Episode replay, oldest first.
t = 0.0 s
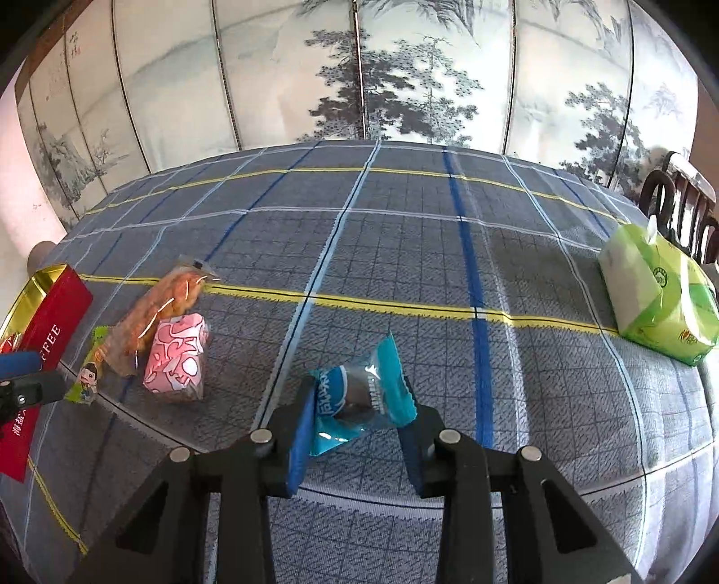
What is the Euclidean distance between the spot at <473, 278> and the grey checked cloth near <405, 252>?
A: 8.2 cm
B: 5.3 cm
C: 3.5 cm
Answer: B
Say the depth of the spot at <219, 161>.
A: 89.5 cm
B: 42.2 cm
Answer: B
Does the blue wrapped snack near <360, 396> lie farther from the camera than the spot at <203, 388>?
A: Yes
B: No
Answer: B
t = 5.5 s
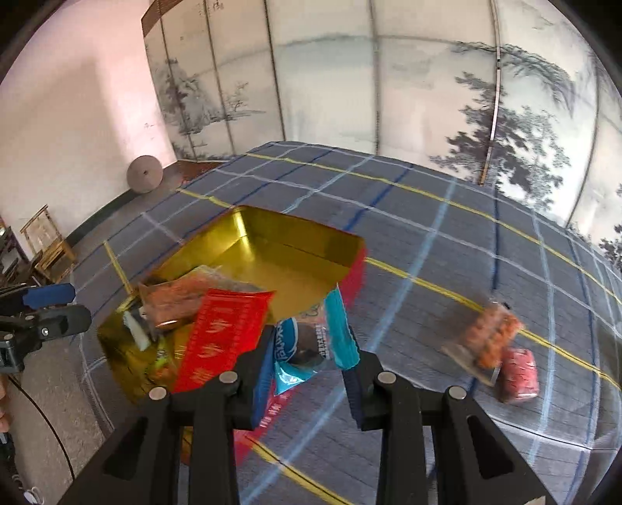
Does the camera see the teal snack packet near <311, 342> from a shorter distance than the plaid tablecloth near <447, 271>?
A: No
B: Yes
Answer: B
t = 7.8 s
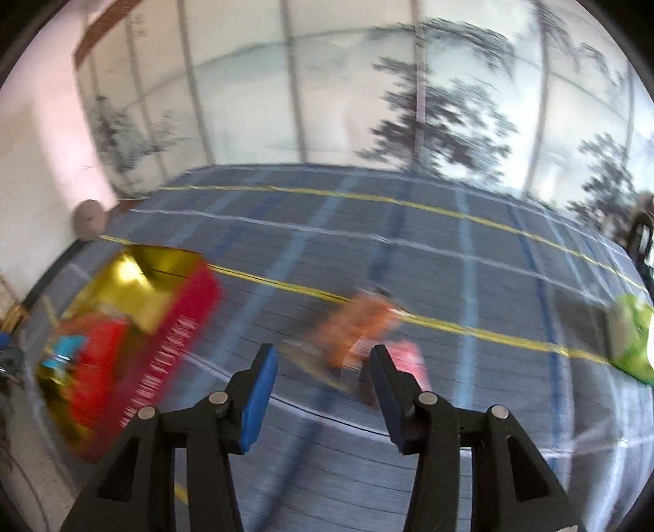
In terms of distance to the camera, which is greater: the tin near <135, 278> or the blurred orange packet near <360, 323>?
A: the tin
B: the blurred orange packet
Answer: A
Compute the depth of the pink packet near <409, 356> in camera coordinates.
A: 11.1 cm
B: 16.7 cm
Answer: B
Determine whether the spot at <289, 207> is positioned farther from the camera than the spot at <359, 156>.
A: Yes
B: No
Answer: B
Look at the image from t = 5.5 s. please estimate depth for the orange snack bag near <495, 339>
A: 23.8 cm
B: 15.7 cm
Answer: B
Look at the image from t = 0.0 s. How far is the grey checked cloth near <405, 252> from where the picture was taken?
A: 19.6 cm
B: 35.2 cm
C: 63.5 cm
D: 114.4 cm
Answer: A
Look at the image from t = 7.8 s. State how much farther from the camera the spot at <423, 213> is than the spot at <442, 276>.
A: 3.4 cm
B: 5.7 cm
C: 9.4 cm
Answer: C
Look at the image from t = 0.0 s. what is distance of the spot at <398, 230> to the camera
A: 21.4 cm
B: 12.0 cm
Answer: A
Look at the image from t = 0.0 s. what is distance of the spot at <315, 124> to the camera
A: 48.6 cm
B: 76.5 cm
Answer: B
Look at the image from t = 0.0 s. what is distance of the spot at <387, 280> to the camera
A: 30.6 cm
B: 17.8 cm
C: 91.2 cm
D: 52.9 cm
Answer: B
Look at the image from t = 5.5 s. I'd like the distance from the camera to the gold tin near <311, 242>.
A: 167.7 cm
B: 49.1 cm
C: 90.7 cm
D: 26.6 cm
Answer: D
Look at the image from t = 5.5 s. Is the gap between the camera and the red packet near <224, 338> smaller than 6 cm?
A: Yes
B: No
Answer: B
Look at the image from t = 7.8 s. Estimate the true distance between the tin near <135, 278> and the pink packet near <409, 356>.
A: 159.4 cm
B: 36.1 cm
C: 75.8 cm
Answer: B
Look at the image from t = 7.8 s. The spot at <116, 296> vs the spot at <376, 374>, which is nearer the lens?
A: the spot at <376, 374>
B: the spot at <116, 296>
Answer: A
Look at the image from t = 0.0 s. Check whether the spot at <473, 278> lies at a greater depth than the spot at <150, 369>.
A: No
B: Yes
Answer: B
